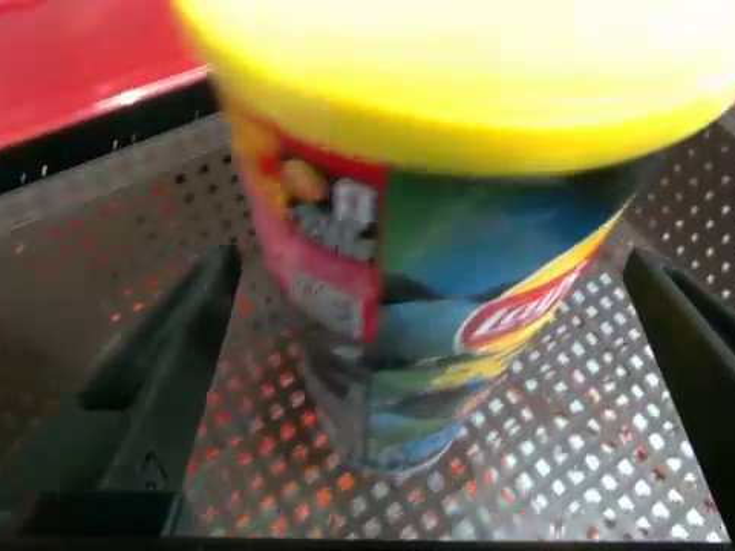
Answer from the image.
The spot at (x=181, y=436) sits 9cm from the camera.
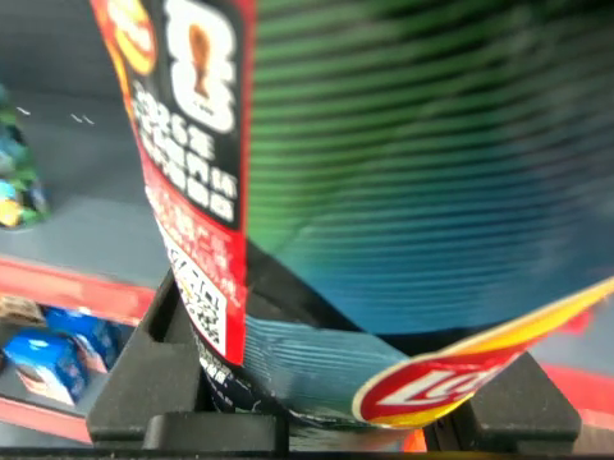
The spot at (x=159, y=252) sits 46cm from the camera.
